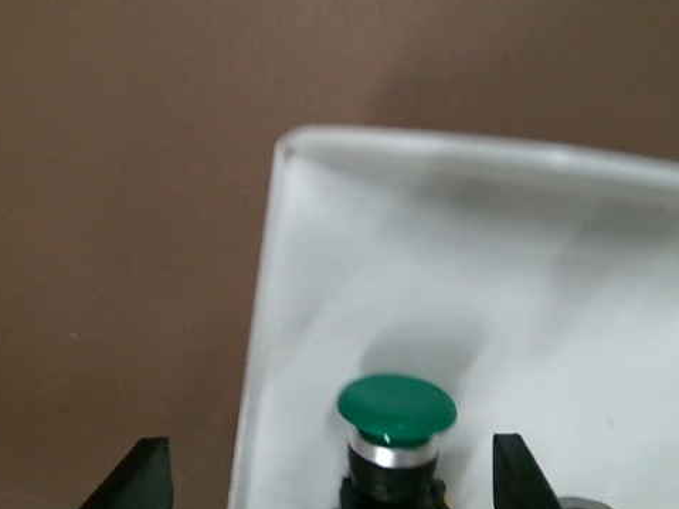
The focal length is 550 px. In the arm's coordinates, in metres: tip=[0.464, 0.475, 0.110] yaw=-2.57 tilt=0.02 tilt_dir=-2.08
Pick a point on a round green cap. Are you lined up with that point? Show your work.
Round green cap: pixel (397, 411)
Going straight down, the gripper lands at: (339, 345)
Error right in the picture ≈ 0.025 m
Error up in the picture ≈ -0.015 m
Picture right, in the arm's axes = (cos(yaw), sin(yaw)) = (cos(-2.57), sin(-2.57)) = (-0.841, -0.541)
Picture up, in the arm's axes = (-sin(yaw), cos(yaw)) = (0.541, -0.841)
Move = error right × picture right + error up × picture up = 0.025 × (-0.841, -0.541) + (-0.015) × (0.541, -0.841) = (-0.029, -0.001) m
New position = tip + move = (0.464, 0.475) + (-0.029, -0.001) = (0.435, 0.474) m
Length of the move = √((-0.029)² + (-0.001)²) = 0.029 m
Lined up (within 0.02 m)? 0.029 ≥ 0.02, so no
